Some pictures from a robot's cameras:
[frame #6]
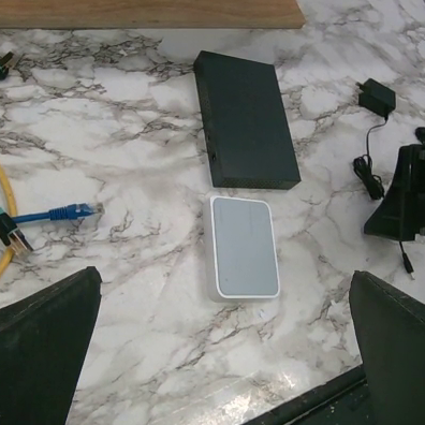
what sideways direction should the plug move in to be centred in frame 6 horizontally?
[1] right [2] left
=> [2]
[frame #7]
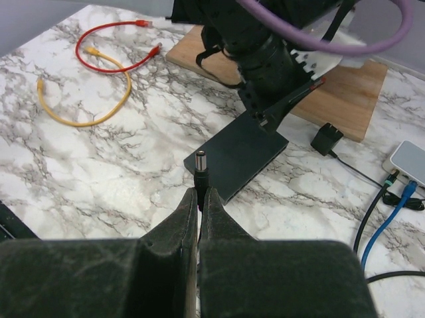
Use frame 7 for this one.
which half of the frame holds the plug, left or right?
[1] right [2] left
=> [1]
